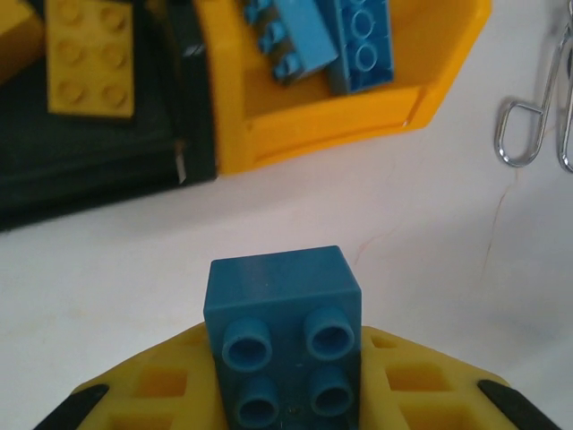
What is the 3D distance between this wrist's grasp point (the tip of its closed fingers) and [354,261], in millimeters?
131

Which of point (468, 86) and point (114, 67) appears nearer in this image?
point (114, 67)

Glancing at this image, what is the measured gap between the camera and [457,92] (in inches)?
9.37

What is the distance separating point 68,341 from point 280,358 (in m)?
0.146

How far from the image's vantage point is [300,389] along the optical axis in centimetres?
7.5

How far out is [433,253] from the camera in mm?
238

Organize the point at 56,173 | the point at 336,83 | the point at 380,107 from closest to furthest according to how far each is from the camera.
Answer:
the point at 56,173
the point at 380,107
the point at 336,83

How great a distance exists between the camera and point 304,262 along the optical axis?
0.268 ft

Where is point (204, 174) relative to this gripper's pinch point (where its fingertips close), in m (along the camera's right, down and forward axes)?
(-0.036, -0.052, 0.054)

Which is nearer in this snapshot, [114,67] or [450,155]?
[114,67]

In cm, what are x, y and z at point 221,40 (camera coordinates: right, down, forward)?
(-2.0, -5.4, 10.8)

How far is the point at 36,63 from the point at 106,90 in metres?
0.038

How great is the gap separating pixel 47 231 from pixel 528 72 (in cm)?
32.7

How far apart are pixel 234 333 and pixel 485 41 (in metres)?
0.273

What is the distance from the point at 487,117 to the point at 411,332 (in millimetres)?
160

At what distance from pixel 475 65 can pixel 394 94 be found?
0.117 metres

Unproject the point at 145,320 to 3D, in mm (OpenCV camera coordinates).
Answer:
(-73, 54, 180)

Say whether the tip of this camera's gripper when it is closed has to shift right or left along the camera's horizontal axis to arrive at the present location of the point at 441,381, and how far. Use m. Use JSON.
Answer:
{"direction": "right", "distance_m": 0.027}

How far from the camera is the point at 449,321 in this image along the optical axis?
0.246 m

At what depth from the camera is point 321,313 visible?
6.9 cm

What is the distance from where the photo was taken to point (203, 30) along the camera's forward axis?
10.7 cm

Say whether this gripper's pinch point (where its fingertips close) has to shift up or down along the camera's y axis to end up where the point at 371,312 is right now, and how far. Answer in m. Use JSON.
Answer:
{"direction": "down", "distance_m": 0.027}

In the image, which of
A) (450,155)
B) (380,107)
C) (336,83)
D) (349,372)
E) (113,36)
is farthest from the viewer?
(450,155)

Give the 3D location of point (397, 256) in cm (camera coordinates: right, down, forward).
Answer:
(7.2, 2.7, 22.9)

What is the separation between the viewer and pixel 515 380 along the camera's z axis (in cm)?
27.1

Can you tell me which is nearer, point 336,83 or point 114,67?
point 114,67

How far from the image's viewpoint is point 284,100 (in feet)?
0.636
